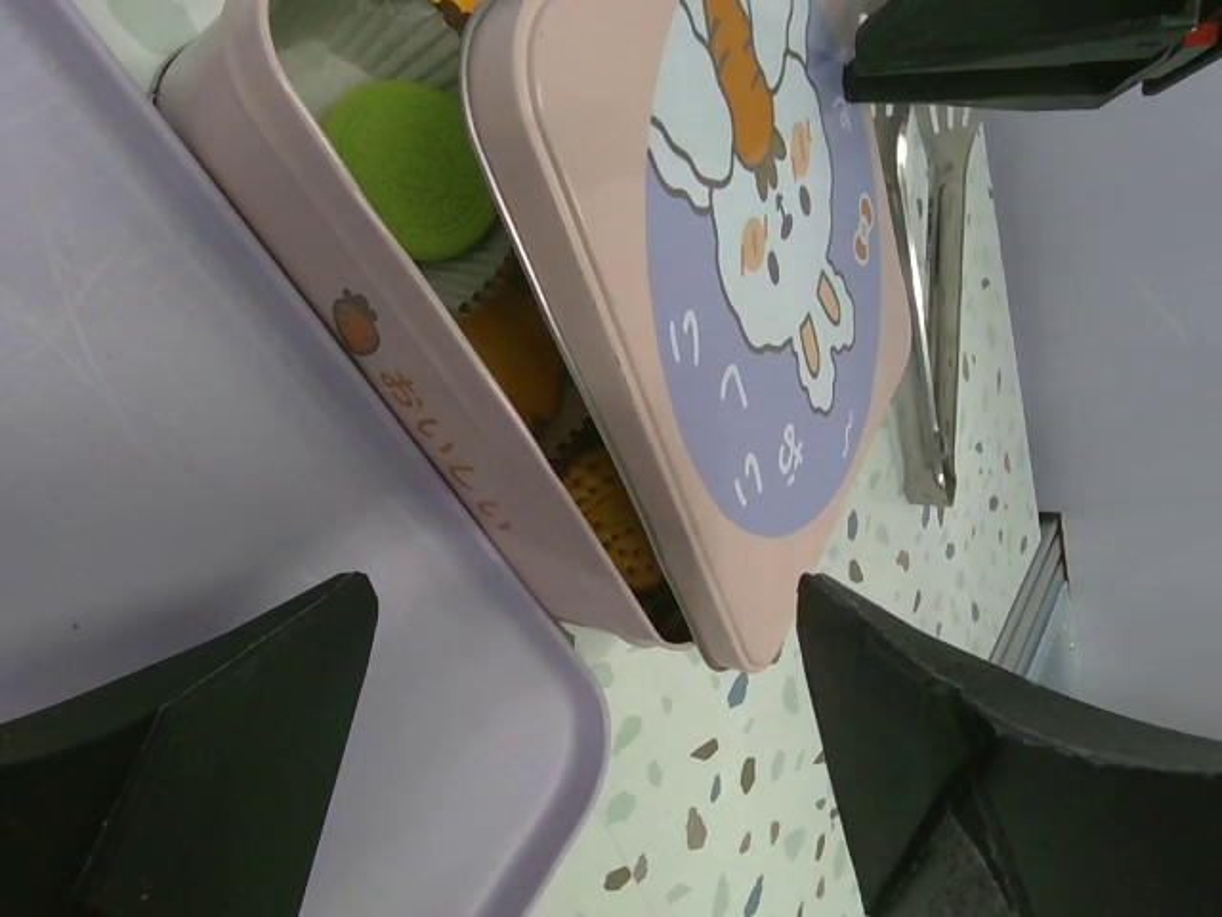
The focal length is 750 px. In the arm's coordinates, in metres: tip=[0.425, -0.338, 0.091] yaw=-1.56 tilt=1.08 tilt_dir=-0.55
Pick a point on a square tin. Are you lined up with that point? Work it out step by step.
Square tin: pixel (287, 249)
Going straight down, the gripper lands at: (399, 555)
Error right in the picture ≈ -0.037 m
Error up in the picture ≈ 0.070 m
Picture right, in the arm's axes = (cos(yaw), sin(yaw)) = (cos(-1.56), sin(-1.56)) = (0.011, -1.000)
Picture up, in the arm's axes = (-sin(yaw), cos(yaw)) = (1.000, 0.011)
Move = error right * picture right + error up * picture up = -0.037 * (0.011, -1.000) + 0.070 * (1.000, 0.011) = (0.070, 0.038) m
Target = tip + move = (0.425, -0.338) + (0.070, 0.038) = (0.495, -0.300) m
Distance to move = sqrt(0.070^2 + 0.038^2) = 0.080 m
Lined up (within 0.02 m)? 0.080 >= 0.02, so no
